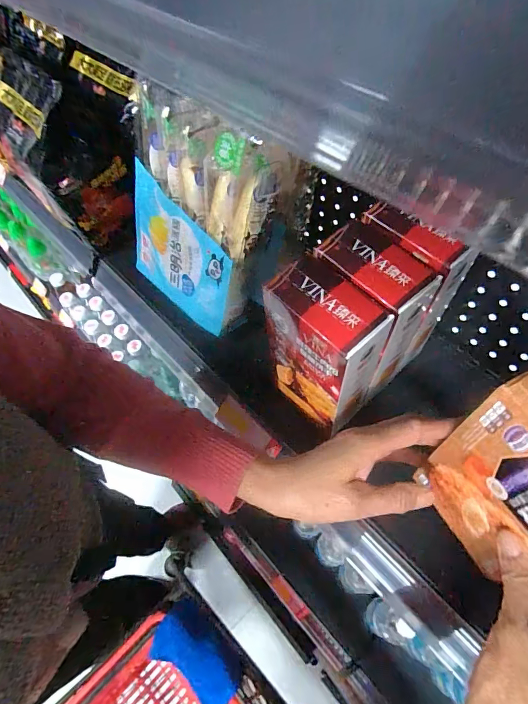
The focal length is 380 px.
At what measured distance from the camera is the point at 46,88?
1.539 feet

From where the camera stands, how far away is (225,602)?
110.9 cm

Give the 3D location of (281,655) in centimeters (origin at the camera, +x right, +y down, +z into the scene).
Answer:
(4.8, 81.0, 101.5)

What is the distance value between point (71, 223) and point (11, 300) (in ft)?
2.237

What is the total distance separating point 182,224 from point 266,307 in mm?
185

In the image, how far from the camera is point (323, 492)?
28.9cm

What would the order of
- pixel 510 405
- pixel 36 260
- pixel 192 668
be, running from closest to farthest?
pixel 510 405 < pixel 192 668 < pixel 36 260

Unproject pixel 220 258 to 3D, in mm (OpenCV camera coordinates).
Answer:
(-48, -102, 414)

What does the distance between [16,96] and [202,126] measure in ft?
1.053

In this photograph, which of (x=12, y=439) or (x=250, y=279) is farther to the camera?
(x=250, y=279)

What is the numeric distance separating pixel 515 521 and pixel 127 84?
0.642m

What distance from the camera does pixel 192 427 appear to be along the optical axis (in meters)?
0.350

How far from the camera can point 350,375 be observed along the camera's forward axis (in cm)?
28.8

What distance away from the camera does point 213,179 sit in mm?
394

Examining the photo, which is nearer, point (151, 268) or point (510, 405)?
point (510, 405)

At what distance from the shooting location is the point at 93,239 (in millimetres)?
567

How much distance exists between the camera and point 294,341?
12.19 inches

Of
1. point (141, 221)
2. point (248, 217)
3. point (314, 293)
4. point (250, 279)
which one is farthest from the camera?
point (141, 221)

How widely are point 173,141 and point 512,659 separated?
0.490m

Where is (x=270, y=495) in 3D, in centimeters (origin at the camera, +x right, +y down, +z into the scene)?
(0.5, 11.5, 30.4)

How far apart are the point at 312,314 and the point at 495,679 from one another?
0.799 ft

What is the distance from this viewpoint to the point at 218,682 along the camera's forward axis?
0.525 metres

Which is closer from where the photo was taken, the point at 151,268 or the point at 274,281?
the point at 274,281
